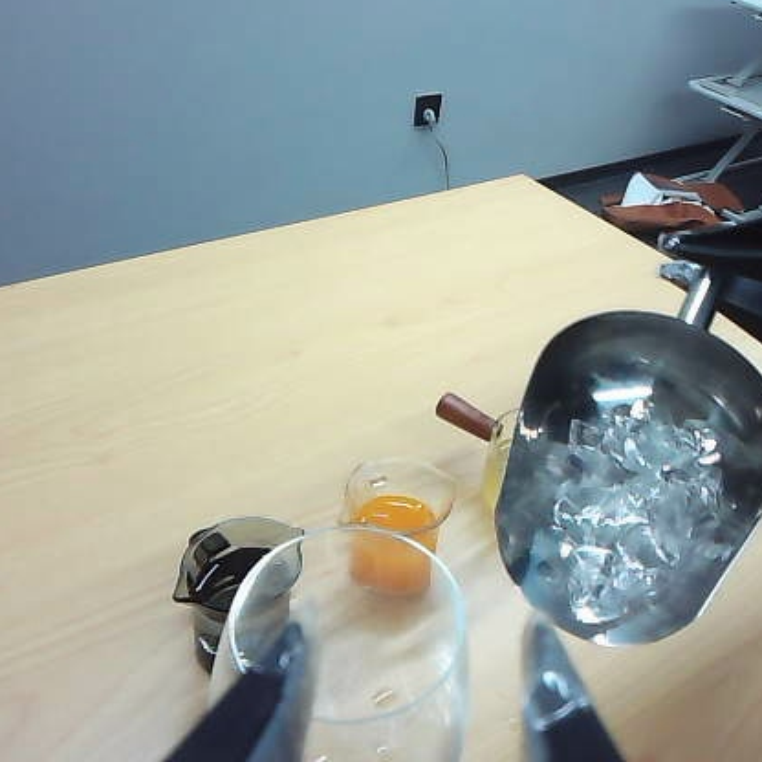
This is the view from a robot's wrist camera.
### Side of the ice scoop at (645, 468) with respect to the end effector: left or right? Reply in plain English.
With the gripper as reference, the ice scoop at (645, 468) sits to the right.

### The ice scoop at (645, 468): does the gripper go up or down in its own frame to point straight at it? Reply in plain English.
For pointing at the ice scoop at (645, 468), the required vertical shift in the end effector's frame is down.

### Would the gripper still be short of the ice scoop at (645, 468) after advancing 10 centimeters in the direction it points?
yes

